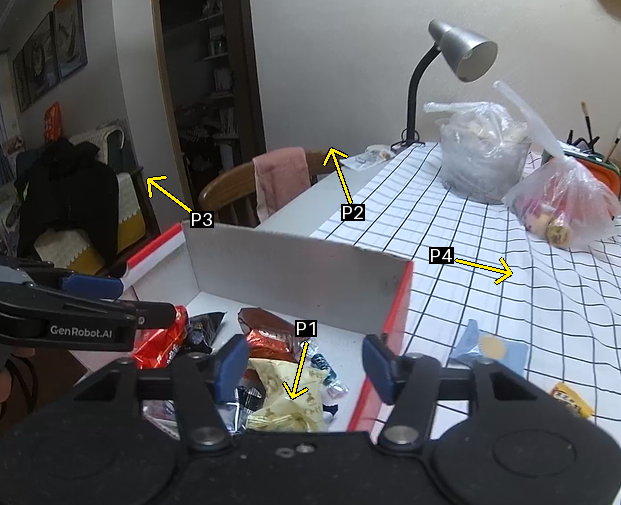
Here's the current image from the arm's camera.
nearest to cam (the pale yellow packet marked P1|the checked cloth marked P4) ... The pale yellow packet
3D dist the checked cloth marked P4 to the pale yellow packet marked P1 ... 37.6 centimeters
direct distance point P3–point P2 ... 130.6 centimeters
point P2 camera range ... 117.3 centimeters
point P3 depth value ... 186.8 centimeters
